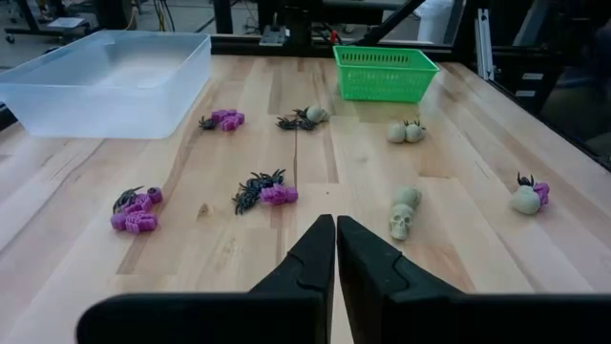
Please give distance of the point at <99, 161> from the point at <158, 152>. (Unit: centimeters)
5.9
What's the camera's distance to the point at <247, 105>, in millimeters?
455
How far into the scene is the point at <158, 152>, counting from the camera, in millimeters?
347
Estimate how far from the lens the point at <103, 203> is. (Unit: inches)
11.0
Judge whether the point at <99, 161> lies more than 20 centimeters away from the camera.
Yep.
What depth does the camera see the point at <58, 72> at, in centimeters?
41.6
